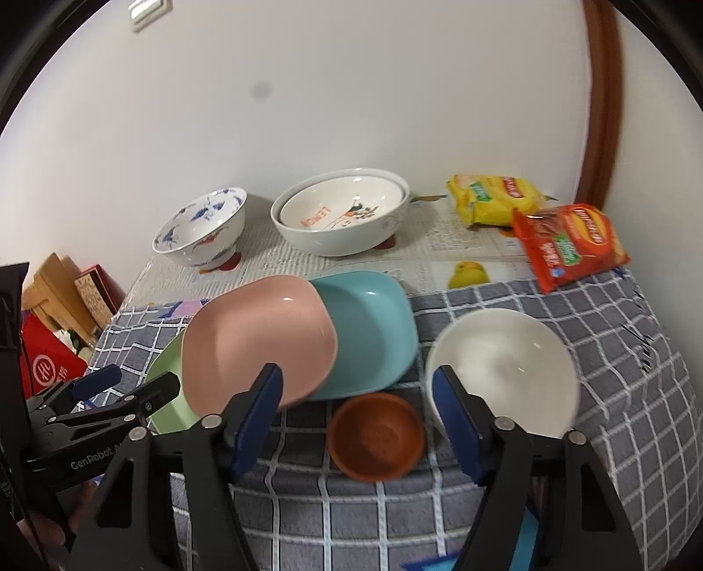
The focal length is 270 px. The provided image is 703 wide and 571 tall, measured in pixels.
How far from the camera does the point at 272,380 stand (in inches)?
3.89

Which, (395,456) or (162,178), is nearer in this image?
(395,456)

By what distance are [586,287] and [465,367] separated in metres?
0.24

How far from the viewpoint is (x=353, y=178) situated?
0.42m

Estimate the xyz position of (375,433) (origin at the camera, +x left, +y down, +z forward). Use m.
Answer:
(-0.015, 0.108, 0.200)

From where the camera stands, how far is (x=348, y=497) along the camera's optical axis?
6.67 inches

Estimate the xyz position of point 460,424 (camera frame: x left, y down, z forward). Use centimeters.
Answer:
(-3.4, 4.2, 7.9)

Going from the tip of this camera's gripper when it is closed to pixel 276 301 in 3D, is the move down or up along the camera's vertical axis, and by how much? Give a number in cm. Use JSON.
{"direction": "up", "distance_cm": 3.4}

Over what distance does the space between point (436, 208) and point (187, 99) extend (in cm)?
48.7

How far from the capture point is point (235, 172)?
1.376ft

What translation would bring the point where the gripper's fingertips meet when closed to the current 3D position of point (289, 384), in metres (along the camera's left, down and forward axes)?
(0.054, 0.030, 0.072)

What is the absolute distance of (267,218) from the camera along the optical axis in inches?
18.84

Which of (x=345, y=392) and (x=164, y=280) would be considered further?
(x=164, y=280)

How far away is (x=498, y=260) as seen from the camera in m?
0.32

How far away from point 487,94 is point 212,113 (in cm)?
47.3

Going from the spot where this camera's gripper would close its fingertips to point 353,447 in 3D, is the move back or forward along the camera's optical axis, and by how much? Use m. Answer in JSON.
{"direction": "forward", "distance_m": 0.058}

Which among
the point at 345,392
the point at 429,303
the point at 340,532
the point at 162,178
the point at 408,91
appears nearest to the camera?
the point at 340,532

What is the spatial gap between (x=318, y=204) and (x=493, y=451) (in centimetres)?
43.0

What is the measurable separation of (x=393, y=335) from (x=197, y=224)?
418 millimetres

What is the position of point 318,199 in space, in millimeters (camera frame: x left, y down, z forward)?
(65, -167, 427)

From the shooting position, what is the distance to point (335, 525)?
0.507ft

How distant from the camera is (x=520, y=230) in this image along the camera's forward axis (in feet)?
0.99

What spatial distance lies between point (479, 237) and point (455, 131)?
7.81 inches

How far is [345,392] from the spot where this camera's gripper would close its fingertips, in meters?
0.10

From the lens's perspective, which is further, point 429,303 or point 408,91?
point 408,91

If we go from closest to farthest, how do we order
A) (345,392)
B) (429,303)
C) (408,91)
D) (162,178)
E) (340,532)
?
(340,532)
(345,392)
(429,303)
(408,91)
(162,178)

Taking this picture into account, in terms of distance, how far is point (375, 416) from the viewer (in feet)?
0.67
